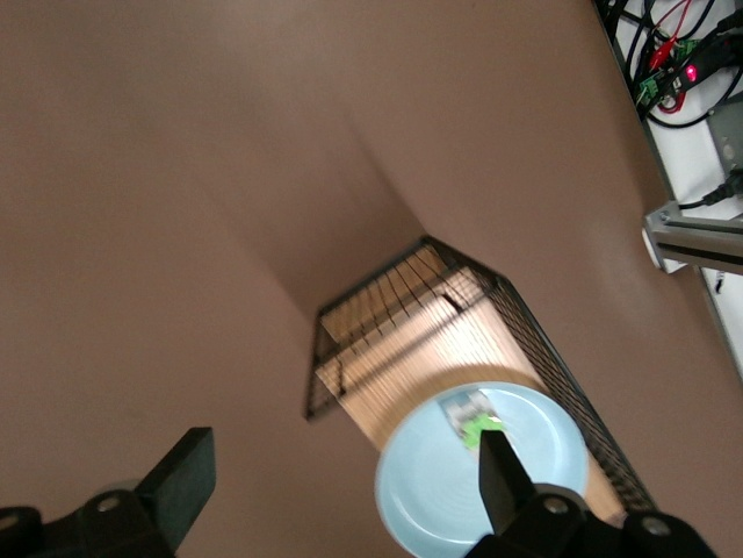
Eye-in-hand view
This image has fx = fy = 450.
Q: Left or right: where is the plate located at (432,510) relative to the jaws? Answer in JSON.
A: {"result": "right"}
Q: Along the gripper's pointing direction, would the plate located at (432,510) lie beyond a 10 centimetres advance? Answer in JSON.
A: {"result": true}
